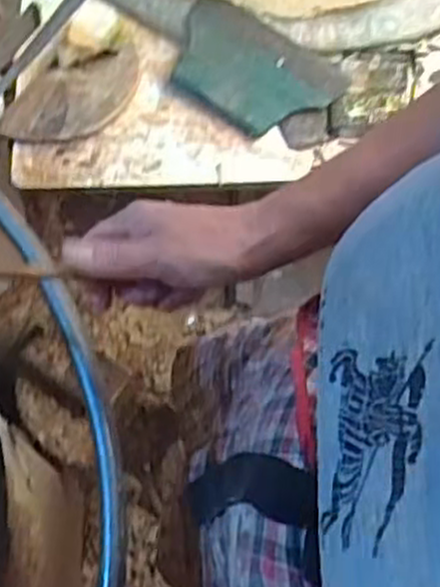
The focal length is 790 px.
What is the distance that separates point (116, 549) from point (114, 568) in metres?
0.013

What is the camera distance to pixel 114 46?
87.3 cm

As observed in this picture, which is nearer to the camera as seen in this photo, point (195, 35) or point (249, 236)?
point (249, 236)

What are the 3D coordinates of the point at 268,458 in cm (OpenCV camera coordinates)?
(2.7, 9.1, 44.0)

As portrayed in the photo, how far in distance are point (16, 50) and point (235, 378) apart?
17.30 inches

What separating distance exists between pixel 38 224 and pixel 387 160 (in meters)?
0.789

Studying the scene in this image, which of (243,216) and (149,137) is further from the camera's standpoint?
(149,137)

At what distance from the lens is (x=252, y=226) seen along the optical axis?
0.471 metres

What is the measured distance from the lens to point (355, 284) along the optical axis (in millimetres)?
307

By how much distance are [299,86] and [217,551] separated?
52.9 cm

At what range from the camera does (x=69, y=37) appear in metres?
0.839

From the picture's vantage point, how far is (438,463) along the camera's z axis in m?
0.259

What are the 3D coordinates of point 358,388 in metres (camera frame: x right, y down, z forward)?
(0.050, 0.034, 0.290)

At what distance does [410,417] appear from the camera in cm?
27.1

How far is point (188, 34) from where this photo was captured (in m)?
0.890

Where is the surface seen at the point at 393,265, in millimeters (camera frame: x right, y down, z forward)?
(64, -11, 298)

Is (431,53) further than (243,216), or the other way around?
(431,53)

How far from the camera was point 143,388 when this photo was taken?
1183mm

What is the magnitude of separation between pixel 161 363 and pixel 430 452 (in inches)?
37.36

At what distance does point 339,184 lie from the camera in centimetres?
46.6

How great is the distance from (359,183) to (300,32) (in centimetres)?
47.9
